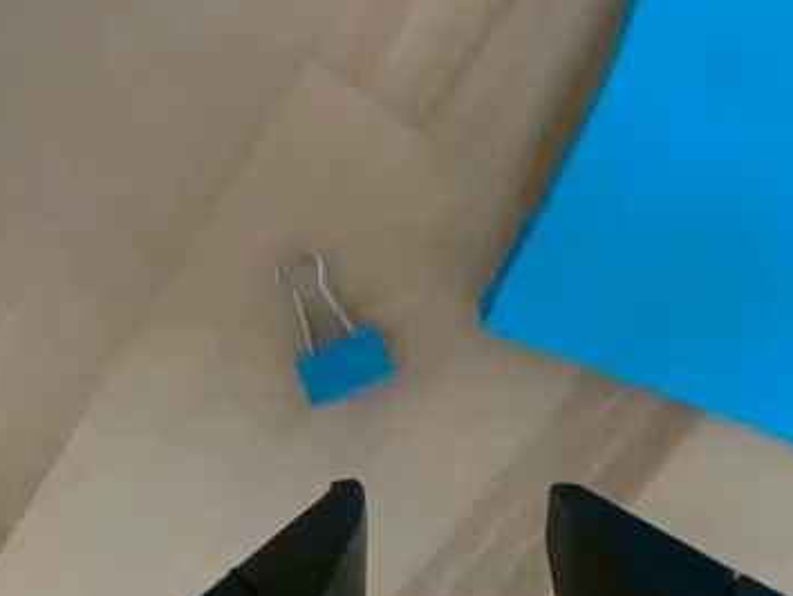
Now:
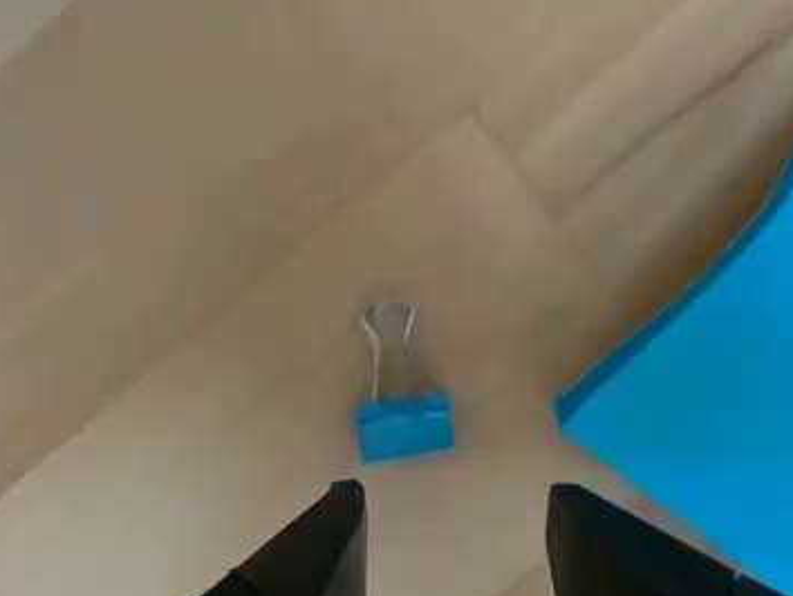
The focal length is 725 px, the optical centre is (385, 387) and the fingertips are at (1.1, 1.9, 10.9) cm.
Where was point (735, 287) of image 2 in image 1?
[599, 149]
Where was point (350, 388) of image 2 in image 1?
[284, 340]
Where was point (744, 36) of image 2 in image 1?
out of view
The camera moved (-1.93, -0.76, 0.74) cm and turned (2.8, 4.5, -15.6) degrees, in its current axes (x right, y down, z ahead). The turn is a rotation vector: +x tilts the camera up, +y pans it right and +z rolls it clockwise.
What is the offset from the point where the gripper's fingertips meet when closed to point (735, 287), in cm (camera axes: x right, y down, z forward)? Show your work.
In image 1: (599, 149)
Lens distortion: small
Without the rotation = (599, 149) rotated by (-2.8, -4.5, 15.6) degrees = (586, 248)
Shift in x = 586 − 735 = -149 px
Pixels from centre = 586 − 385 = 201 px
Depth = (focal length × move right − pixels from centre × move ahead) ÷ shift = (725 × (-1.93) − 201 × 0.74) ÷ (-149) = (-1399.25 − 148.74) ÷ (-149) = -1547.99 ÷ (-149) = 10.4 cm
Right of the camera = (x − centre x) × depth ÷ focal length = (735 − 385) × 10.4 ÷ 725 = 5.0 cm
Down from the camera = (y − centre y) × depth ÷ focal length = (287 − 387) × 10.4 ÷ 725 = -1.4 cm
Offset = (right, down, depth) − fingertips = (5.0, -1.4, 10.4) − (1.1, 1.9, 10.9) = (3.9, -3.3, -0.5) cm
Would closing now pinch that exact spot? no
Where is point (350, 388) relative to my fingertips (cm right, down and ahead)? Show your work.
In image 1: (284, 340)
Lens distortion: small
Without the rotation = (284, 340) rotated by (-2.8, -4.5, 15.6) degrees = (238, 341)
Shift in x = 238 − 350 = -112 px
Pixels from centre = 238 − 385 = -147 px
Depth = (focal length × move right − pixels from centre × move ahead) ÷ shift = (725 × (-1.93) − (-147) × 0.74) ÷ (-112) = (-1399.25 − (-108.78)) ÷ (-112) = -1290.47 ÷ (-112) = 11.5 cm
Right of the camera = (x − centre x) × depth ÷ focal length = (350 − 385) × 11.5 ÷ 725 = -0.6 cm
Down from the camera = (y − centre y) × depth ÷ focal length = (388 − 387) × 11.5 ÷ 725 = 0.0 cm
Offset = (right, down, depth) − fingertips = (-0.6, 0.0, 11.5) − (1.1, 1.9, 10.9) = (-1.7, -1.9, 0.6) cm
Would closing now pinch that exact spot? maybe
